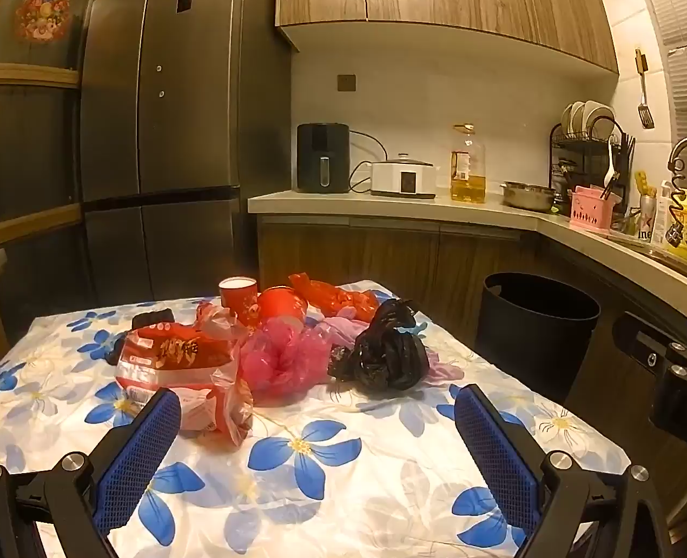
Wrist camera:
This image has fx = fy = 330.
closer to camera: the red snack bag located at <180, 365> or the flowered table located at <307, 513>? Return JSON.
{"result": "flowered table"}
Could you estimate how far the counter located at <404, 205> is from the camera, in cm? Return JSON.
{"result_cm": 101.6}
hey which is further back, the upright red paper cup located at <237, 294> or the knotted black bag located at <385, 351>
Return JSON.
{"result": "upright red paper cup"}
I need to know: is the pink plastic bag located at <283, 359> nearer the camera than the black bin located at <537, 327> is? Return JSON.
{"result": true}
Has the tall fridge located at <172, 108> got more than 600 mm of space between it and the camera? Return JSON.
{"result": true}
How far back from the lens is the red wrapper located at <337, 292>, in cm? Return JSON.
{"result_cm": 50.6}
